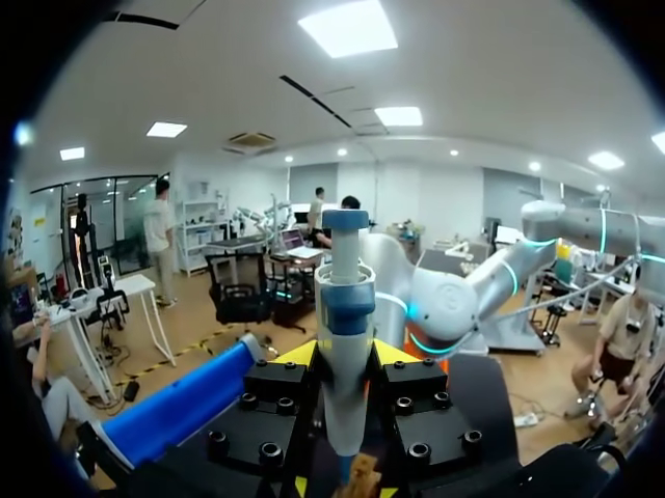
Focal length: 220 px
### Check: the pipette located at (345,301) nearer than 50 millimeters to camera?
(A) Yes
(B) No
B

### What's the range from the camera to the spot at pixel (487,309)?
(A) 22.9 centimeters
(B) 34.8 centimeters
B

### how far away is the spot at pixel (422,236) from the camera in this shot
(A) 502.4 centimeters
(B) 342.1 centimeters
A

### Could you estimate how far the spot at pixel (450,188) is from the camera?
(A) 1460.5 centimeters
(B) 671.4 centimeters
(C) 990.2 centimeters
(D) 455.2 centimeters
D

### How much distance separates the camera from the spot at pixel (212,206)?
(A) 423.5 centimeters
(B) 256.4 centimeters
A

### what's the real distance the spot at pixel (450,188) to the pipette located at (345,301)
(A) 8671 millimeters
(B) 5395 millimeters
B

